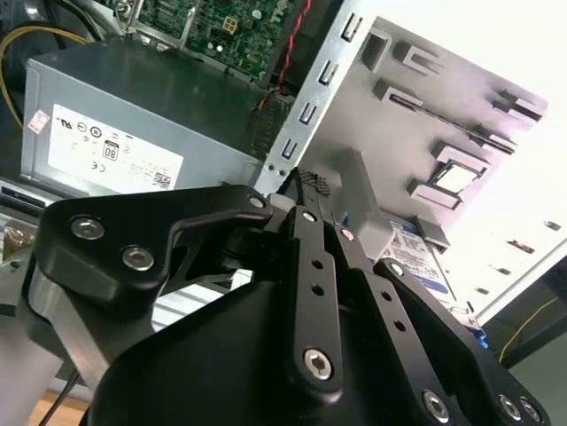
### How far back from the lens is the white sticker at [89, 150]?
Somewhere near 213 mm.

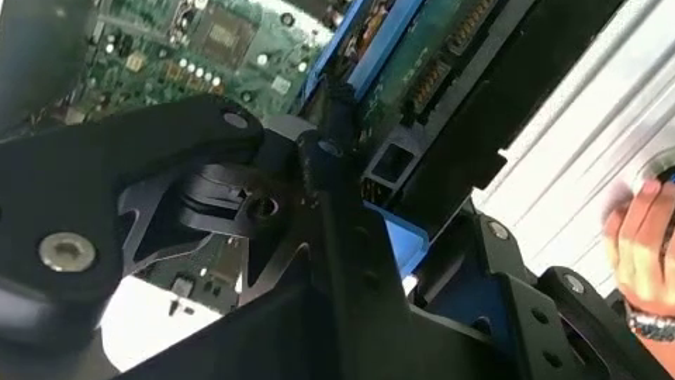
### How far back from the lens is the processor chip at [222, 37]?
Somewhere near 435 mm.

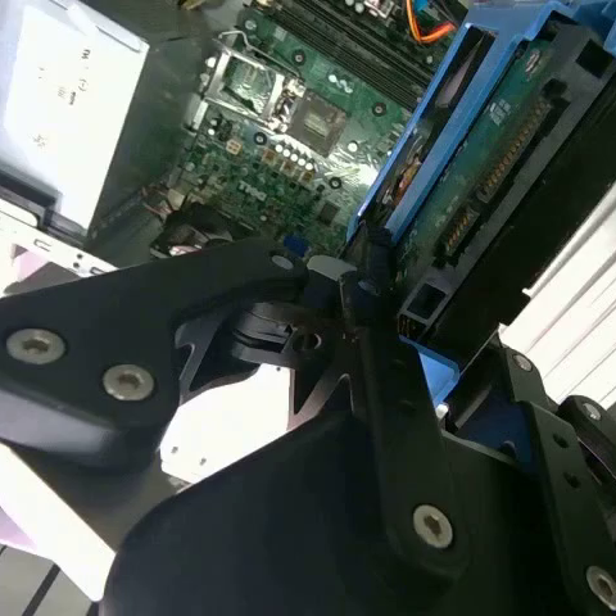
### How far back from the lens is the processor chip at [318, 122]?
Somewhere near 430 mm.

